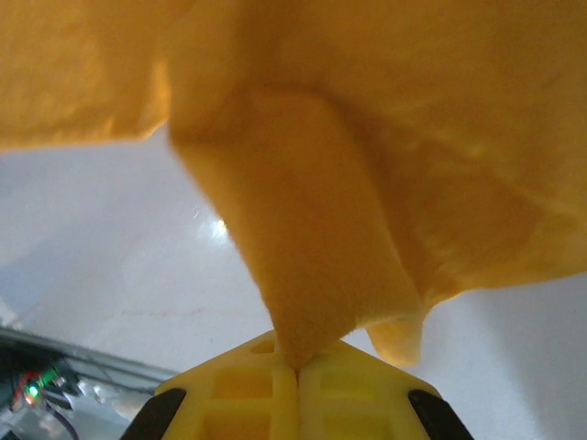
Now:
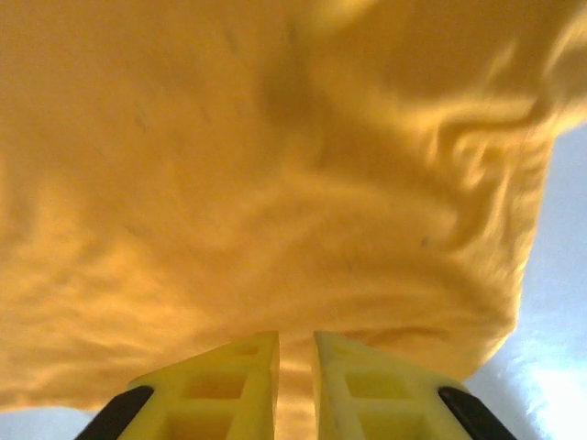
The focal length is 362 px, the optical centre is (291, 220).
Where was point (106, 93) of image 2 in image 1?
out of view
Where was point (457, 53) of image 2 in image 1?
out of view
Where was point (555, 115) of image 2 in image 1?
out of view
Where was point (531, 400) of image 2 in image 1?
out of view
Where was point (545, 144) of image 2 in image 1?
out of view
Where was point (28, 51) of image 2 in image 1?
out of view
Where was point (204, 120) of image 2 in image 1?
out of view
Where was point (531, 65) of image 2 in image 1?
out of view
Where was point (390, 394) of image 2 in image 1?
on the gripper
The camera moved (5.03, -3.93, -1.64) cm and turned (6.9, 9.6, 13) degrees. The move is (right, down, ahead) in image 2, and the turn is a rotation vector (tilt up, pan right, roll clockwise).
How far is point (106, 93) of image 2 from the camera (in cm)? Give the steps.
Same point in image 1: out of view, so can't triangulate
Depth by eye: about 12.8 cm
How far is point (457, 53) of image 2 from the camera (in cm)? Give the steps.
Same point in image 1: out of view, so can't triangulate
Depth by eye: about 10.6 cm
